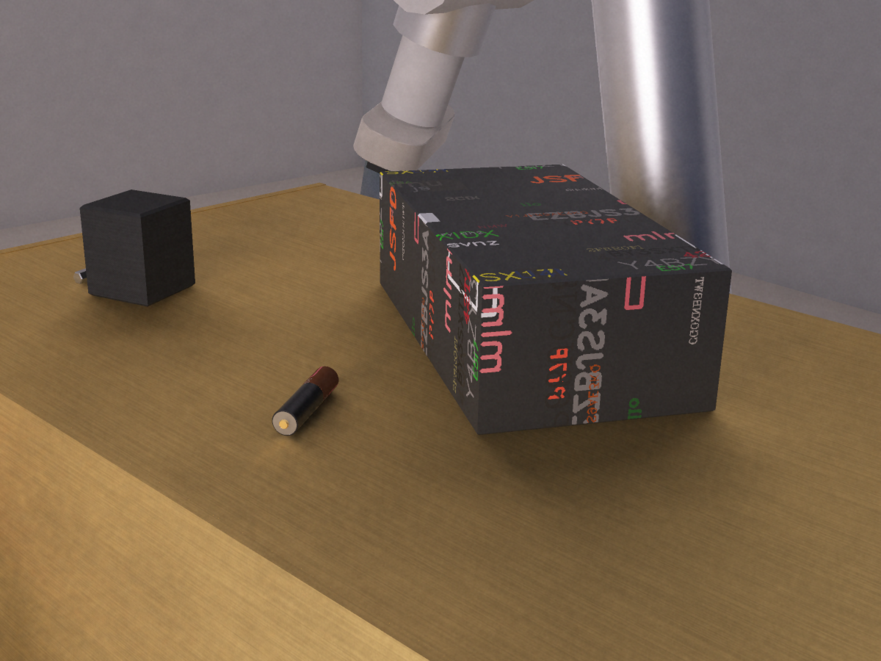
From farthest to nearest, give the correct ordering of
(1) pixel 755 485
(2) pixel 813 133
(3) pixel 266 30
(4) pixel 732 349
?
(3) pixel 266 30 > (2) pixel 813 133 > (4) pixel 732 349 > (1) pixel 755 485

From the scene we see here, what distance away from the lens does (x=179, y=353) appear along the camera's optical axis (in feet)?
1.593

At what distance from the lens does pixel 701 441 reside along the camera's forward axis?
415 mm

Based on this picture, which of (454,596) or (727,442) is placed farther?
(727,442)

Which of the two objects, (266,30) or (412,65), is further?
(266,30)

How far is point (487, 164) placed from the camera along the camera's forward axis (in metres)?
4.327

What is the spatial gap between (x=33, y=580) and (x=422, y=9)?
0.485m

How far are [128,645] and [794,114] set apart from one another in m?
3.207

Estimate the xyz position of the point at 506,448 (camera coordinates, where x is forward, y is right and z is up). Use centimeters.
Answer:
(40.7, 2.4, -4.3)

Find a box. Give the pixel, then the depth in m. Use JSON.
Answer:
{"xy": [550, 297], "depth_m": 0.403}

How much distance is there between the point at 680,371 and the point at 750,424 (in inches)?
1.34

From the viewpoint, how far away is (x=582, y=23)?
3820 mm

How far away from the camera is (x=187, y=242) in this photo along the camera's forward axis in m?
0.558

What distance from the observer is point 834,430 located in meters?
0.426

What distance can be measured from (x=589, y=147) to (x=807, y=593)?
369.7 cm

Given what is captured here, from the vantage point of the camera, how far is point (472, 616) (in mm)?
311

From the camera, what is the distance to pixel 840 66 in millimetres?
3164

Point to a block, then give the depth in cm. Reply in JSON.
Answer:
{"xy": [138, 247], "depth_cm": 52.8}

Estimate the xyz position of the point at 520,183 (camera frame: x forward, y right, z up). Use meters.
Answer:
(0.538, 0.039, 0.071)
